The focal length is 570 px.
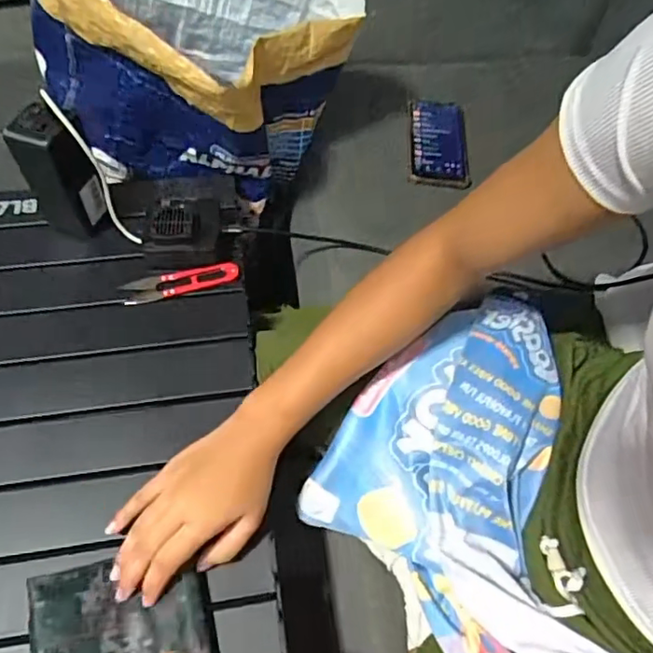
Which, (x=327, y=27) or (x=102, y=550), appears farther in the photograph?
(x=327, y=27)

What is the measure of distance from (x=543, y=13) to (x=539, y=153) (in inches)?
28.95

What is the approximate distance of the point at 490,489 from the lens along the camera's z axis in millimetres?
446

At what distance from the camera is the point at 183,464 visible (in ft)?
1.48

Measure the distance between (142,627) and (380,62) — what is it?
850 millimetres

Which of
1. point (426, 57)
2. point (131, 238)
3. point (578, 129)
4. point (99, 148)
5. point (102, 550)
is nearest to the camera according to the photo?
point (578, 129)

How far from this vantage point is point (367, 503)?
19.39 inches

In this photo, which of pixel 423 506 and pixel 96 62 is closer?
pixel 423 506

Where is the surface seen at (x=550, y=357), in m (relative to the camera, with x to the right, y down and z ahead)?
(0.199, 0.028, 0.509)

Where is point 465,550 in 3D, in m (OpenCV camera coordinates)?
(0.109, 0.176, 0.451)

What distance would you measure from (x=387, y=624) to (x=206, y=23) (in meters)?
0.71

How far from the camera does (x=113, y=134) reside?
64.8 centimetres

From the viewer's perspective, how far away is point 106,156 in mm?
667

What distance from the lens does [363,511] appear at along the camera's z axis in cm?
49.2

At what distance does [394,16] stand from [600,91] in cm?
81.0

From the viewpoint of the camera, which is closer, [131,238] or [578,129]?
[578,129]

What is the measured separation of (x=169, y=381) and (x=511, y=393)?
305 mm

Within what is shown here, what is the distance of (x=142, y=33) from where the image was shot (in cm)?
51.7

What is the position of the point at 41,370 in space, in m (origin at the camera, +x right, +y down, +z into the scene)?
(-0.265, 0.041, 0.535)

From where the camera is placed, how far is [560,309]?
0.64 m

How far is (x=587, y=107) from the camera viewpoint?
0.970ft

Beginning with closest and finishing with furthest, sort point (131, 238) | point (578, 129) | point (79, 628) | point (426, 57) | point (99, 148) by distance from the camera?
point (578, 129) < point (79, 628) < point (131, 238) < point (99, 148) < point (426, 57)

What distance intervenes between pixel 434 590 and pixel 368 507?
8.7cm
